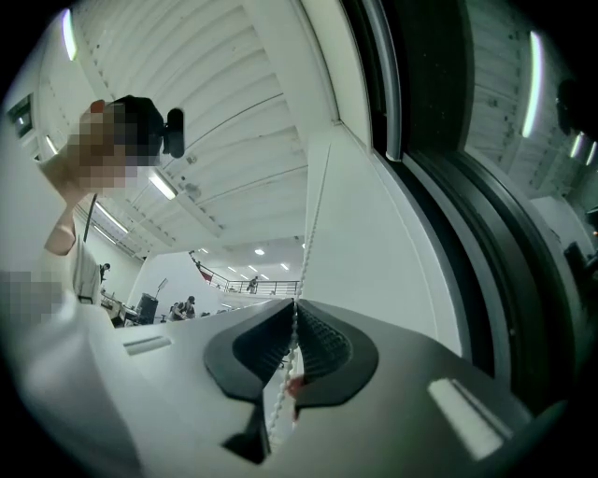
1. i need the depth for the spot at (212, 194)
Round it. Spell it out.
one hundred sixty-six centimetres
2. What's the distance between the spot at (180, 222) and the spot at (300, 222)? Round it. Spell it out.
two hundred twenty-two centimetres
3. So how far away from us is the spot at (300, 222) in this picture? Round it. Spell it out.
one hundred eighty-two centimetres
